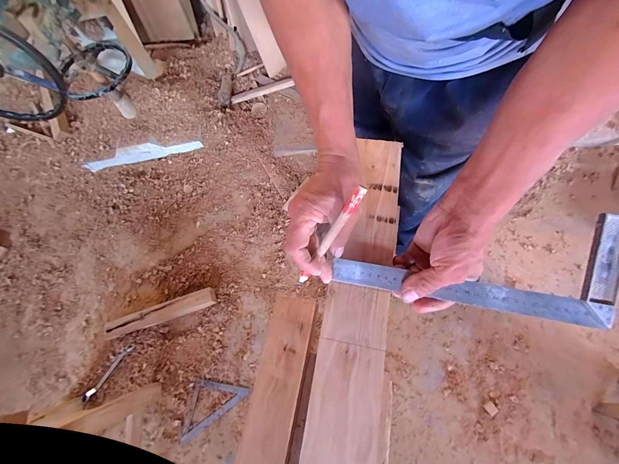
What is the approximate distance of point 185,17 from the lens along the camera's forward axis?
160.2 centimetres

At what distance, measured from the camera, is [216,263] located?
1156mm

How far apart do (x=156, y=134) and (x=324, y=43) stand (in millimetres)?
1299

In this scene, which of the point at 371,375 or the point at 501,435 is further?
the point at 501,435

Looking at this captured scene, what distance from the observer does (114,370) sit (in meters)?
0.995

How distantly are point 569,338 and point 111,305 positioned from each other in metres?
1.774

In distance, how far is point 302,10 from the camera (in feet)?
0.833

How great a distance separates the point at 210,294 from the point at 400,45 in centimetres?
99.2

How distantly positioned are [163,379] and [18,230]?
3.498 feet

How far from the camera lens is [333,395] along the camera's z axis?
28.6 centimetres

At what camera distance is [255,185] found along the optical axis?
1.291 meters

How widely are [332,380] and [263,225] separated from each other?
97.1cm

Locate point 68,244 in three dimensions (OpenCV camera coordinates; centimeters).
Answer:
(-113.0, 5.7, 123.1)

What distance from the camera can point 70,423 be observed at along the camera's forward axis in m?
0.691

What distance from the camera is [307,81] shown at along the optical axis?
10.95 inches

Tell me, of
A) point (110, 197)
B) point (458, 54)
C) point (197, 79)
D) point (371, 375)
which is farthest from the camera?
point (197, 79)

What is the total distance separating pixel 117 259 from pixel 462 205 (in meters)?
1.382

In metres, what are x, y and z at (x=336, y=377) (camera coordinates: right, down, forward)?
(0.030, 0.161, 0.292)

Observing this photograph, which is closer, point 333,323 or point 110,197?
point 333,323

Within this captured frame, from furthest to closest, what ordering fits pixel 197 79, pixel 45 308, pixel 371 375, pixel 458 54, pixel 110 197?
pixel 197 79 > pixel 110 197 > pixel 45 308 > pixel 458 54 > pixel 371 375

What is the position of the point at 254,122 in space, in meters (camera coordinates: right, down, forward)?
(-0.297, -0.585, 1.410)

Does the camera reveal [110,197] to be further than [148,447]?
Yes

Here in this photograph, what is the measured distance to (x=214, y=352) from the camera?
1.004 metres
